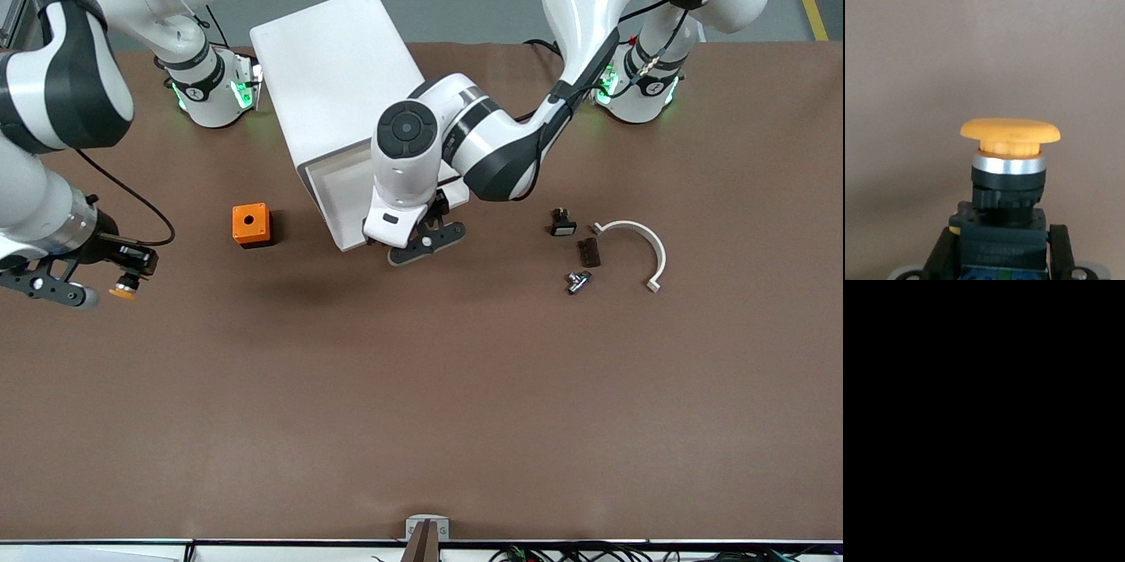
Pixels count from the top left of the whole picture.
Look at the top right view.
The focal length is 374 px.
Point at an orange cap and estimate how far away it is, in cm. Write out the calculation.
Pixel: (1009, 133)
Opposite edges: (966, 138), (1059, 138)
Span in pixels = 1059 − 966 = 93 px
Actual span ≈ 3.8 cm
Depth = focal length × actual span / span in pixels = 374 × 3.8 / 93 = 15.3 cm
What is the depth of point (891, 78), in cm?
45.4
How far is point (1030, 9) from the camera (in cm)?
45.0
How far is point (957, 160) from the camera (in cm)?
48.0
